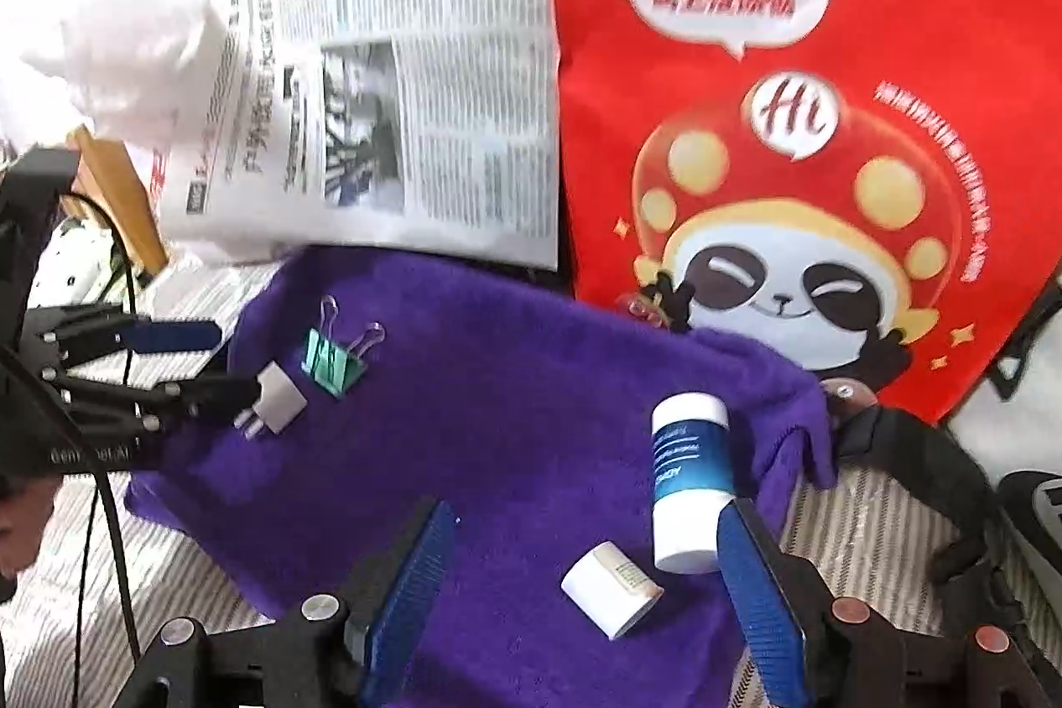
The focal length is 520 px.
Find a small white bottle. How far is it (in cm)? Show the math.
Position in the image: (693, 468)
Endpoints: (653, 483), (732, 482)
Span in pixels = √((732 − 653)² + (483 − 482)²) = 79 px
Actual span ≈ 3.3 cm
Distance = focal length × actual span ÷ span in pixels = 520 × 3.3 ÷ 79 = 21.7 cm
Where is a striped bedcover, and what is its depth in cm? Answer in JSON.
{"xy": [870, 539], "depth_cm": 21.9}
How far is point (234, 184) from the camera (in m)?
0.251
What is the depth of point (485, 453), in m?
0.253
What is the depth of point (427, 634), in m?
0.197
